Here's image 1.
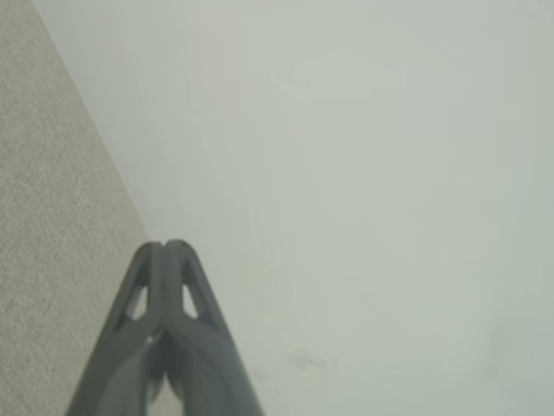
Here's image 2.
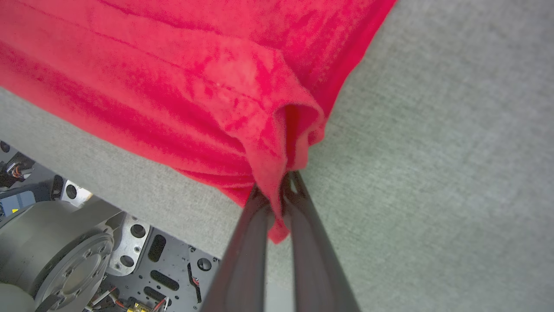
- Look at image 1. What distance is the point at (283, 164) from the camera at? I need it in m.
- roughly 0.695 m
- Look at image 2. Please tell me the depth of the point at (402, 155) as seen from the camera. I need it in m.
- roughly 0.094 m
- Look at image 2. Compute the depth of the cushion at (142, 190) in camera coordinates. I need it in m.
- roughly 0.125 m
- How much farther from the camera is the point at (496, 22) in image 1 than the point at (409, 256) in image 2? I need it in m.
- 0.511 m
